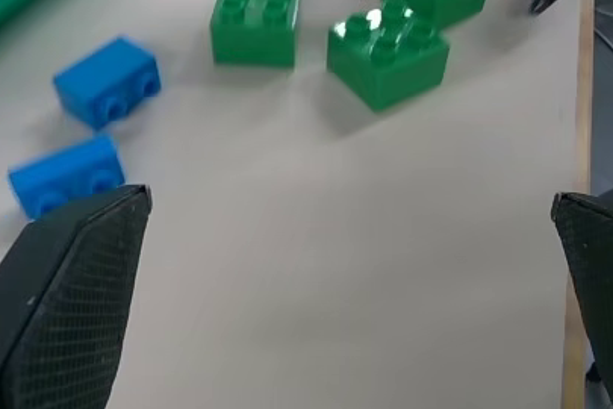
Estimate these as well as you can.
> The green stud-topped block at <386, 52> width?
The green stud-topped block at <386, 52>: about 3.9cm.
